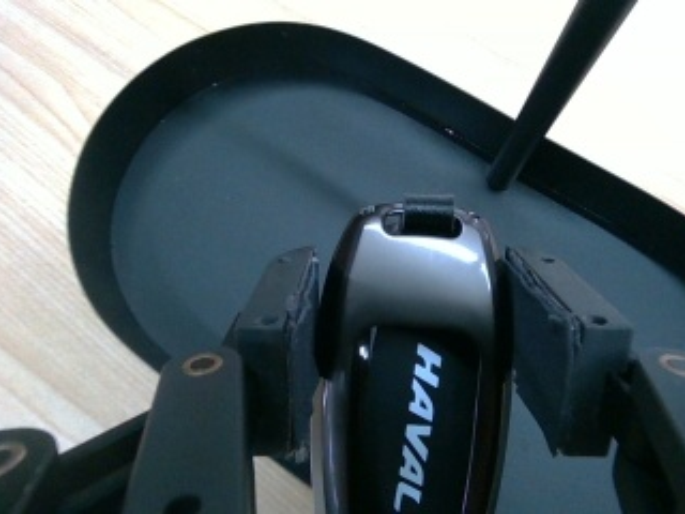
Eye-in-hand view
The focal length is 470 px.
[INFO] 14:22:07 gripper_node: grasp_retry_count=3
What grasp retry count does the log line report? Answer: The log line reports a grasp retry count of 3.
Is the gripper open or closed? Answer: Partly open, around an object
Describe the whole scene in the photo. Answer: A shiny black and silver key fob marked HAVAL sits between two dark gripper jaws. Beneath it is a dark tray with a rounded end, a raised rim and a thin black post. The tray rests on a light wood-grain surface.
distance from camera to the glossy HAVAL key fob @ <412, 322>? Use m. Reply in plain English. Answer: In camera coordinates, the glossy HAVAL key fob @ <412, 322> has a depth of 0.082 meters.
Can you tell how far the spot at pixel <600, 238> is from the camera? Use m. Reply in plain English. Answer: The depth at the spot at pixel <600, 238> is 0.194 meters.
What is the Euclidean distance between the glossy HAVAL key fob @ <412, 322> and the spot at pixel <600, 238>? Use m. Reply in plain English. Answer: The distance separating the glossy HAVAL key fob @ <412, 322> and the spot at pixel <600, 238> is roughly 0.151 meters.
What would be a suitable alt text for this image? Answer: A HAVAL key fob between gripper jaws above a dark, round-ended tray.
